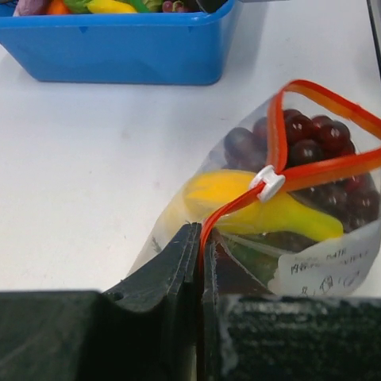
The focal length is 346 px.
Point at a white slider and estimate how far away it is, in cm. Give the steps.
Position in the image: (268, 181)
Edge pixels: (257, 173), (276, 193)
Apparent span = √((276 − 257)² + (193 − 173)²) = 28 px
True span ≈ 1.2 cm
Depth = focal length × true span / apparent span = 346 × 1.2 / 28 = 14.8 cm
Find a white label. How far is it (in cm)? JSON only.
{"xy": [325, 266], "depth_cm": 17.9}
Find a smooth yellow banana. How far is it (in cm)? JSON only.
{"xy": [270, 214], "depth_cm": 15.3}
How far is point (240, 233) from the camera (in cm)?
14.9
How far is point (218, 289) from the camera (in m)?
0.081
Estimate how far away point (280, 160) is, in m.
0.155
